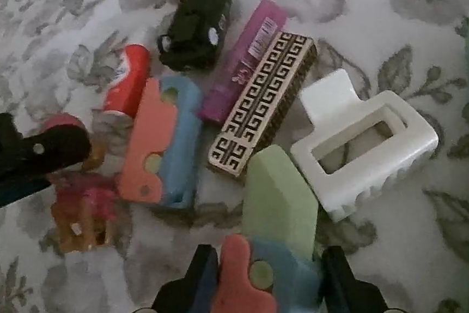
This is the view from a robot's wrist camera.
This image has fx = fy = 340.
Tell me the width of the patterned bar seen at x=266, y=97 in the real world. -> About 2.3 centimetres
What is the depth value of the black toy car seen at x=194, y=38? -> About 16.7 centimetres
